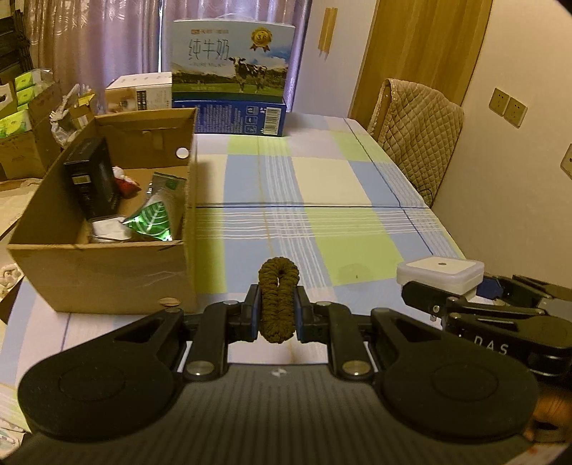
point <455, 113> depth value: 0.822 m
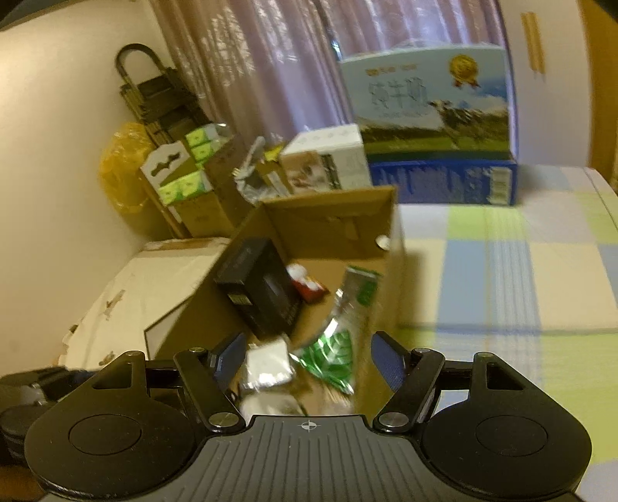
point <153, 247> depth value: 1.467 m
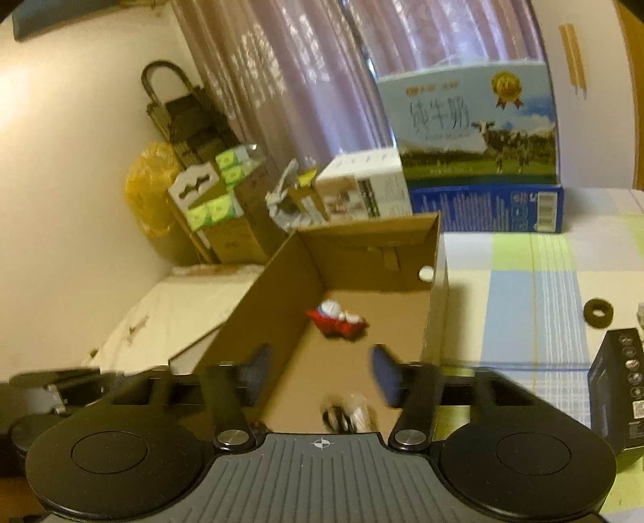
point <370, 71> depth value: 1.175 m
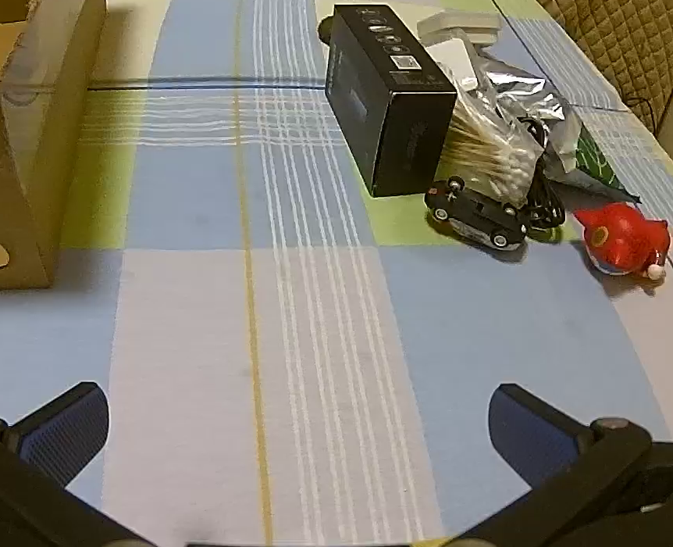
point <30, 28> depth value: 0.227 m
